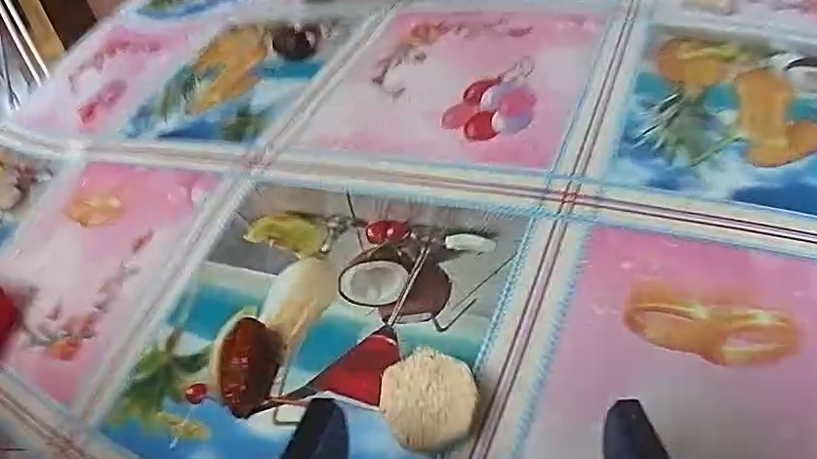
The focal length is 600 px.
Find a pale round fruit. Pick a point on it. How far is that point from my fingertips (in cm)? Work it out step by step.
Where the fingertips would meet: pixel (480, 421), depth ≈ 12.9 cm
Pale round fruit: pixel (428, 401), depth ≈ 15.5 cm
Forward = object depth - fingertip depth = 15.5 - 12.9 = 2.6 cm
Right of the fingertips ≈ -1.4 cm
Down from the fingertips ≈ 0.2 cm
Total distance = √(forward² + right² + down²) = √(2.6² + (-1.4)² + 0.2²) = 3.0 cm
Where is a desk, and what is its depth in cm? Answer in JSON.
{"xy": [775, 201], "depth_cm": 19.7}
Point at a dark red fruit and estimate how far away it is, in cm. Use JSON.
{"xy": [247, 367], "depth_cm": 17.6}
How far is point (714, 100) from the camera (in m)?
0.239
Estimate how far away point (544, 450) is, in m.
0.156
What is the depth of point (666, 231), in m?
0.197
